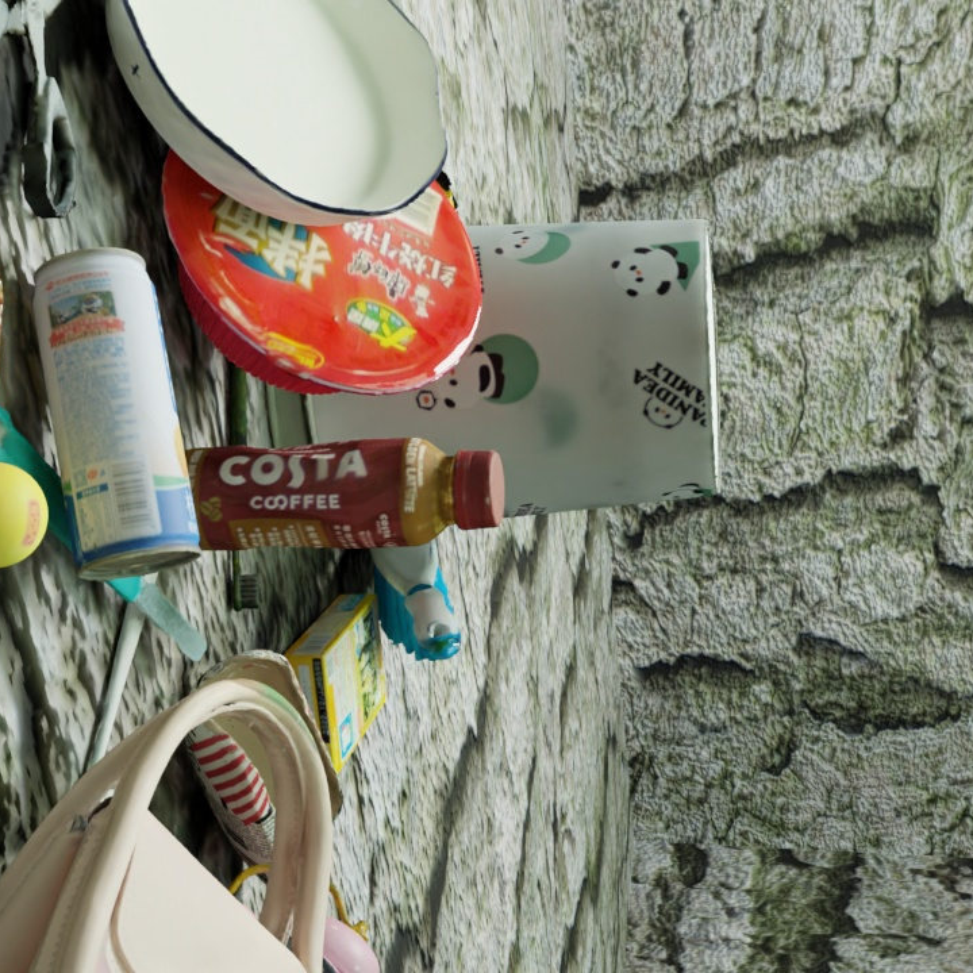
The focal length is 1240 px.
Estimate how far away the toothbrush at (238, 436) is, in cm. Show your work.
Opposite edges: (242, 371), (244, 610)
Physical size across the line of sight ≈ 14.4 cm
Apparent size = √((244 - 242)² + (610 - 371)²) = 239 px
Depth = focal length × physical size / apparent size = 1240 × 14.4 / 239 = 74.7 cm
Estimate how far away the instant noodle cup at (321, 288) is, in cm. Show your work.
Opposite edges: (178, 272), (480, 272)
Physical size across the line of sight ≈ 16.8 cm
Apparent size = 480 - 178 = 302 px
Depth = focal length × physical size / apparent size = 1240 × 16.8 / 302 = 69.0 cm
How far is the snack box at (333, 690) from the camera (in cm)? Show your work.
Opposite edges: (372, 593), (338, 773)
Physical size across the line of sight ≈ 13.0 cm
Apparent size = √((372 - 338)² + (773 - 593)²) = 183 px
Depth = focal length × physical size / apparent size = 1240 × 13.0 / 183 = 88.1 cm
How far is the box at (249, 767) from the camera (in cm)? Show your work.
Opposite edges: (201, 680), (273, 850)
Physical size across the line of sight ≈ 10.3 cm
Apparent size = √((273 - 201)² + (850 - 680)²) = 185 px
Depth = focal length × physical size / apparent size = 1240 × 10.3 / 185 = 69.0 cm
